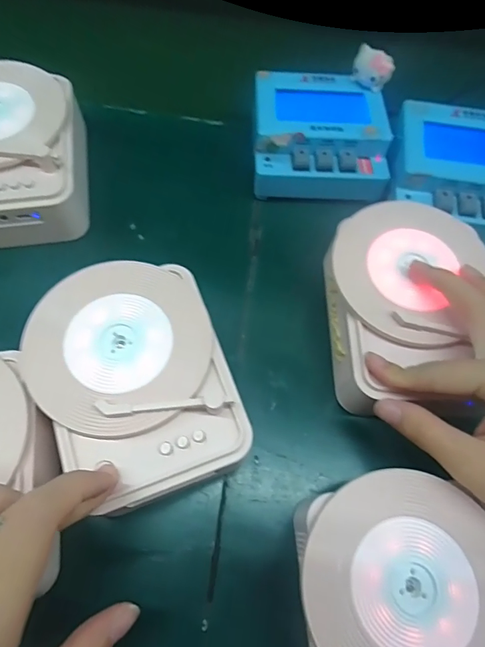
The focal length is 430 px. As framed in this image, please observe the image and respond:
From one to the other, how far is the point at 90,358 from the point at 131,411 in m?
0.040

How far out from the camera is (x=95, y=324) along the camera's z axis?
24.5 centimetres

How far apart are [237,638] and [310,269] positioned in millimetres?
232

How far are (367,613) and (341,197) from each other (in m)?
0.275

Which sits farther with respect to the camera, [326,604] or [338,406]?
[338,406]

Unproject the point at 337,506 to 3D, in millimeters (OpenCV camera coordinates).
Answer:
(46, 89, 211)

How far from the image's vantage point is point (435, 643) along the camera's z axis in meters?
0.190

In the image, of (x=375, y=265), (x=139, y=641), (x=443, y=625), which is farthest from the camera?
(x=375, y=265)

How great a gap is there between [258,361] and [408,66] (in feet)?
1.825

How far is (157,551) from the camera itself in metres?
0.243

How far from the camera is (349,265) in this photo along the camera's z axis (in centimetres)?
26.9

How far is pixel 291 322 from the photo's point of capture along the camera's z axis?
30.5 cm

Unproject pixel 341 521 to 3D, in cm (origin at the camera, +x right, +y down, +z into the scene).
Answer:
(4.7, 9.5, 20.8)

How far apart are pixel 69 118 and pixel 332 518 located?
31.4cm

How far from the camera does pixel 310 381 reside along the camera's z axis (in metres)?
0.288

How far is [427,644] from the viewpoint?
191 millimetres

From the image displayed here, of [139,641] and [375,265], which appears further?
[375,265]

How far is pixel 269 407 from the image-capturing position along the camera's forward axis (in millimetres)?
280

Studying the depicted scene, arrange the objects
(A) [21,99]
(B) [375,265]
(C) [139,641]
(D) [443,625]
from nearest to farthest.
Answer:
1. (D) [443,625]
2. (C) [139,641]
3. (B) [375,265]
4. (A) [21,99]

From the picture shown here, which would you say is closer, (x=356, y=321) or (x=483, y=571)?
(x=483, y=571)

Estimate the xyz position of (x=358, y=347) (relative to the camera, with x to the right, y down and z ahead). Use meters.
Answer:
(0.068, 0.014, 0.253)

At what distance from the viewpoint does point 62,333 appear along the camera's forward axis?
24.2 centimetres

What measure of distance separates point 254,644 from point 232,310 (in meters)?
0.195
